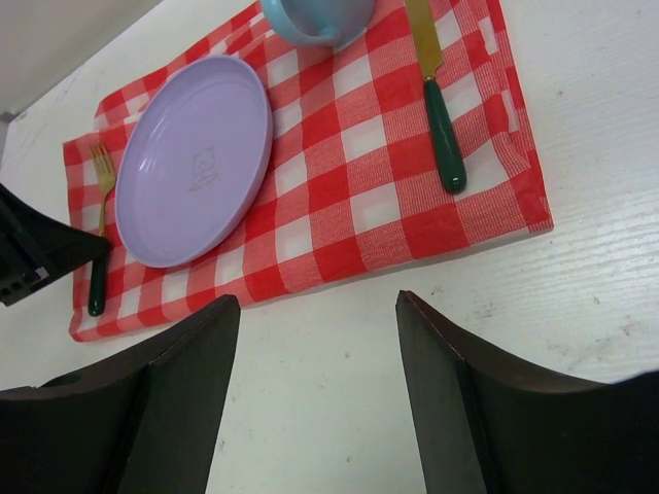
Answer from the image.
[request] I'd like the distance from the camera to the spot at (95, 459). Answer in a sentence.
[reply] The spot at (95, 459) appears at a camera distance of 6.2 centimeters.
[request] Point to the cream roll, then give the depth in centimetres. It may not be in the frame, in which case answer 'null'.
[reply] null
[request] The knife is how far from the camera? Tell me briefly. It may not be in the frame, in which case answer 'null'.
[reply] Measured from the camera, the knife is 25.0 centimeters away.
